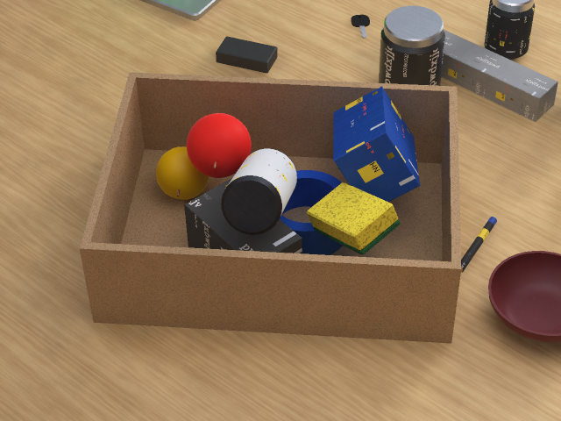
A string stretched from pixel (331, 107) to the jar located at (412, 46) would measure 0.15 m.
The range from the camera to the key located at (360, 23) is 1.77 m.
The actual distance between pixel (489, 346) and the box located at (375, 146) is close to 0.25 m.
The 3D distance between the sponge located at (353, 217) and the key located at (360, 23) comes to 0.51 m.
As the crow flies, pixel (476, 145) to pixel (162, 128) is 0.40 m.
